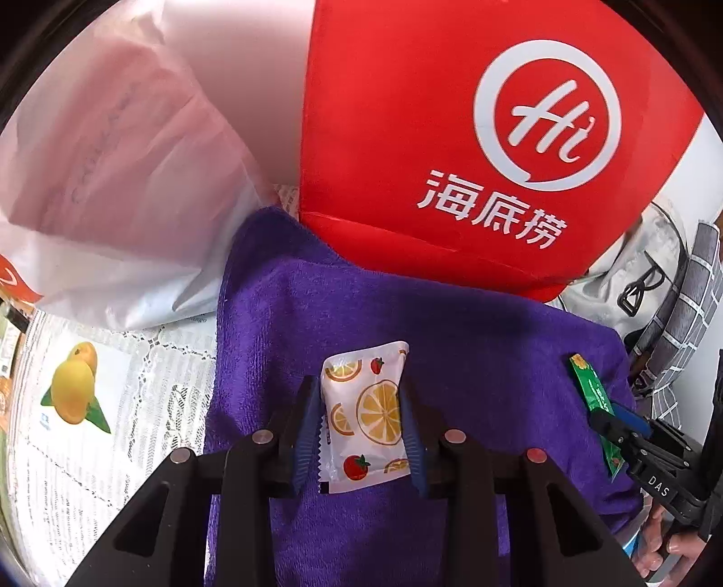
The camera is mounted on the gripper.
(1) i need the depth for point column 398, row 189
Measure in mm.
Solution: 135 mm.
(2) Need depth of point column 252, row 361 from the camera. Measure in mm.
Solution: 127 mm.
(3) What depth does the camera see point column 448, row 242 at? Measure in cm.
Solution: 16.1 cm.
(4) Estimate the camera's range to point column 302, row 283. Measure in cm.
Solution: 15.2 cm.
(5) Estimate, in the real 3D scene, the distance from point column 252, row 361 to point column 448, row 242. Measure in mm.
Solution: 131 mm.
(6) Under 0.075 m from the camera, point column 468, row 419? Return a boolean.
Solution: False
